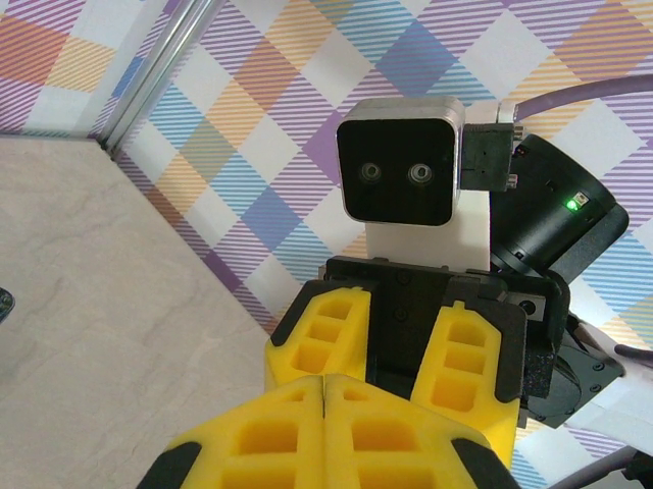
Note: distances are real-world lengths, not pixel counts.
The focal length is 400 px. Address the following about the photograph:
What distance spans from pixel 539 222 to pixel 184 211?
0.697m

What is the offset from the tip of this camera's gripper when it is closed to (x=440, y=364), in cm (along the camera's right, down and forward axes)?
(3.2, -0.2, 1.8)

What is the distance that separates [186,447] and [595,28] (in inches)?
26.83

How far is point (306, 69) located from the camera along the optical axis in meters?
0.656

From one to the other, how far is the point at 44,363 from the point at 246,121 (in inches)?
18.85

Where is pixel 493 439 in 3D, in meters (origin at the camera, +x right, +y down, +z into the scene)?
(0.040, 0.045, 0.093)

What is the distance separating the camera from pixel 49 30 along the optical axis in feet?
1.752

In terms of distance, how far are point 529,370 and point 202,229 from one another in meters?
0.700

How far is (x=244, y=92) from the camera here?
69.6 cm

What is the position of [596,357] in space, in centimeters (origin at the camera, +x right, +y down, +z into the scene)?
(16.0, 6.5, 23.0)

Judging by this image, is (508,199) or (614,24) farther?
(614,24)

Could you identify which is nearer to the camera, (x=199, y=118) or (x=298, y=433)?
(x=298, y=433)

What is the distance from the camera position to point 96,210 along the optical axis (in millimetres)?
605

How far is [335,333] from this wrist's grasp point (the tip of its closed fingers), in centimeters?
3.8

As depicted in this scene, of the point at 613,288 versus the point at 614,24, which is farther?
the point at 613,288

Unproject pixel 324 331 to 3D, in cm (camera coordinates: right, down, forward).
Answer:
(0.1, 2.8, 13.2)

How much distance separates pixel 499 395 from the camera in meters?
0.100

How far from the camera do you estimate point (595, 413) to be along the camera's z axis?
0.833 feet

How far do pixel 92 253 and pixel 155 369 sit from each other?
0.614 feet

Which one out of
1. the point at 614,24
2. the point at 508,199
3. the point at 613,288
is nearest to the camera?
the point at 508,199

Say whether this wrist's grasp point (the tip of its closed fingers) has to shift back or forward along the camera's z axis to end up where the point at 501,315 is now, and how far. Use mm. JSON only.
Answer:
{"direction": "forward", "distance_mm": 33}

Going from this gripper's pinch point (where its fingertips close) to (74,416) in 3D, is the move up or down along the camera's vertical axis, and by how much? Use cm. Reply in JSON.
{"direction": "down", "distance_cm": 13.2}

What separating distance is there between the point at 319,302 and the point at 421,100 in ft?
0.262

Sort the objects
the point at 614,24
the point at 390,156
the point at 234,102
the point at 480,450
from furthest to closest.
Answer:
the point at 234,102, the point at 614,24, the point at 390,156, the point at 480,450

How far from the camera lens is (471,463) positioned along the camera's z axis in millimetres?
57

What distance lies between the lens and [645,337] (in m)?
0.583

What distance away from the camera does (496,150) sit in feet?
0.431
